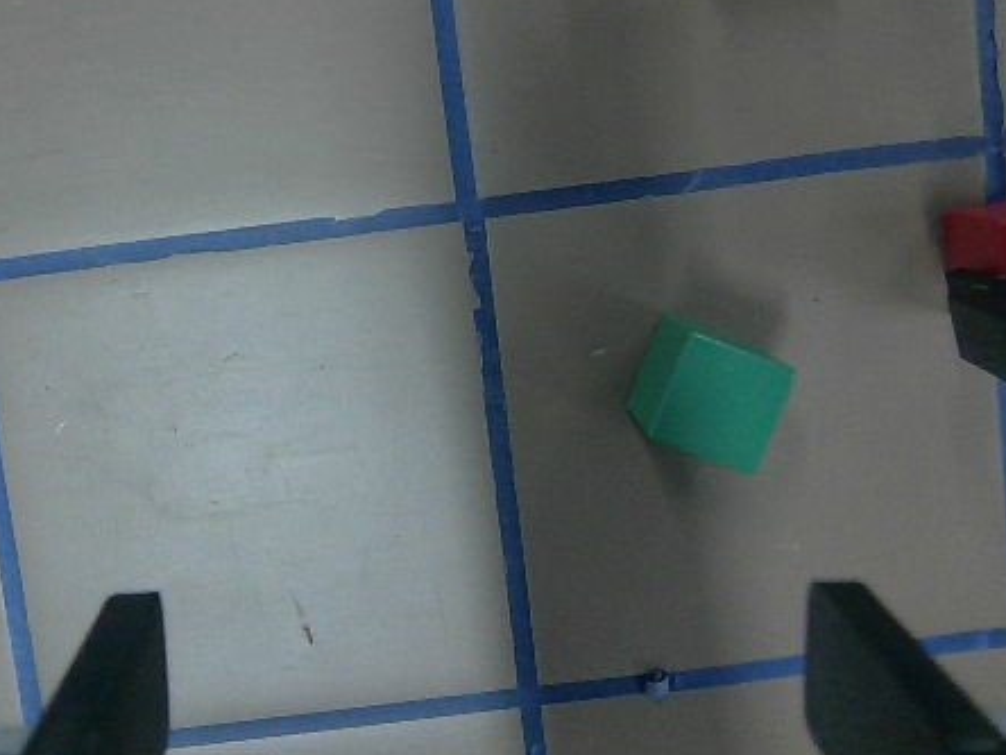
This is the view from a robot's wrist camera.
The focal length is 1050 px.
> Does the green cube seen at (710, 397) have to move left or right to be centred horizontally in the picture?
left
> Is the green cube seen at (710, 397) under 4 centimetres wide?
no
